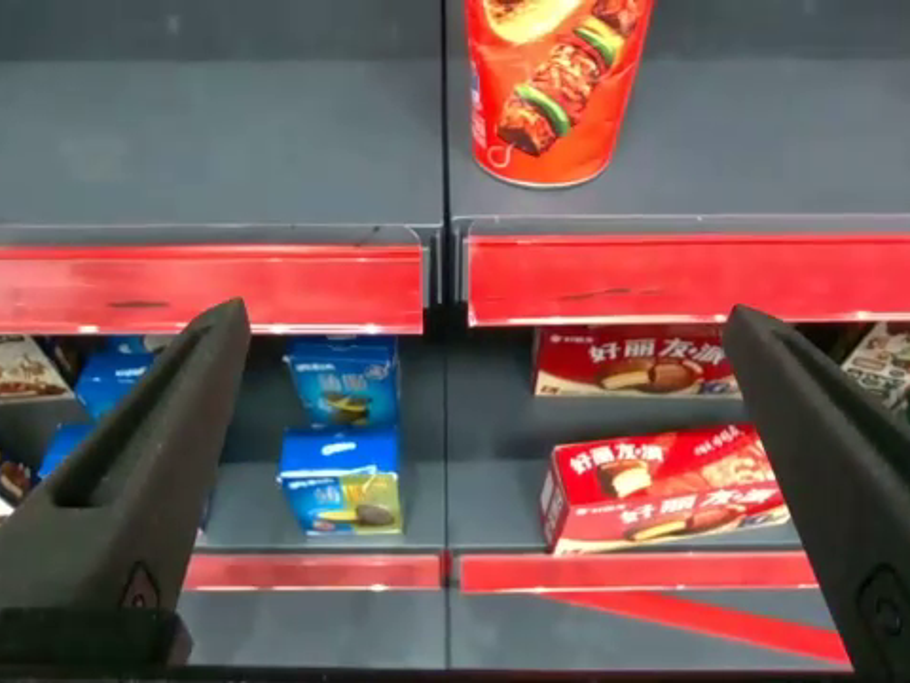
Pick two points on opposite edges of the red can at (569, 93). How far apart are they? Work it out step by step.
Actual size ≈ 7.1 cm
Edge pixels: (474, 93), (630, 93)
Size in pixels = 630 − 474 = 156 px
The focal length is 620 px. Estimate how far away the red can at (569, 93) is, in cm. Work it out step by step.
Distance from the camera = focal length × actual size ÷ size in pixels = 620 × 7.1 ÷ 156 = 28.2 cm
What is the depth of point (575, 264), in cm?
29.5
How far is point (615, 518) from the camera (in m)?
0.524
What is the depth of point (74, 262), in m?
0.276
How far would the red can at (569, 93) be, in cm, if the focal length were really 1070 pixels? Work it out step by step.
Distance from the camera = focal length × actual size ÷ size in pixels = 1070 × 7.1 ÷ 156 = 48.7 cm
